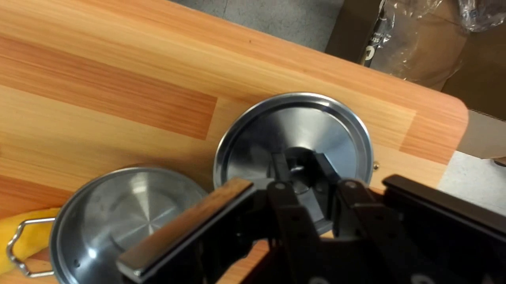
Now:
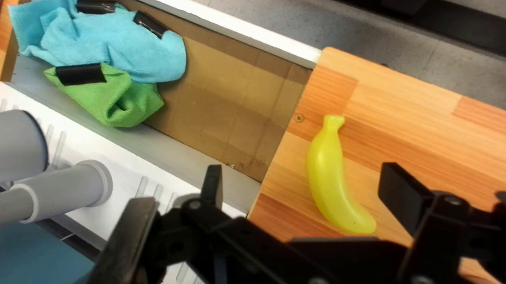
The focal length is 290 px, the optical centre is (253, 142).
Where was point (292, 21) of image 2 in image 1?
out of view
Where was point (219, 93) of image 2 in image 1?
out of view
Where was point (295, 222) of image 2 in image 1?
out of view
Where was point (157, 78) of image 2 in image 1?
out of view
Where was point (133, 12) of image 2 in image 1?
out of view
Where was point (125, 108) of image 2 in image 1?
out of view
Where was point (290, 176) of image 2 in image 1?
out of view
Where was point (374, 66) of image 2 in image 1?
out of view
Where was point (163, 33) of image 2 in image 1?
out of view
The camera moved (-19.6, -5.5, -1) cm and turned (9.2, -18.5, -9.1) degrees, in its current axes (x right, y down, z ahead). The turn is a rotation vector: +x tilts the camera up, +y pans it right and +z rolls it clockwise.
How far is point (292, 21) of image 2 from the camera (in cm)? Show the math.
In image 1: out of view, so can't triangulate
Depth by eye ≈ 82.7 cm
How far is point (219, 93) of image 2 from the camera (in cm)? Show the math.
In image 1: out of view, so can't triangulate
Depth by eye ≈ 36.6 cm
